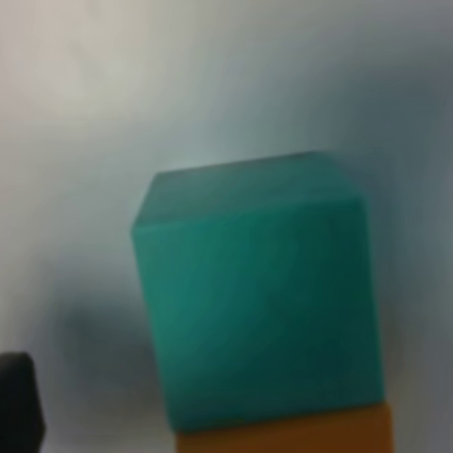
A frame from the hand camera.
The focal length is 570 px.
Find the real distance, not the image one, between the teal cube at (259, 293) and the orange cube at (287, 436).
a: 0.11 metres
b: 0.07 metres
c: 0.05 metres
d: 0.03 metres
d
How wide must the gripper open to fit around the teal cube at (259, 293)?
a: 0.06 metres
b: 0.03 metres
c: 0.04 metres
c
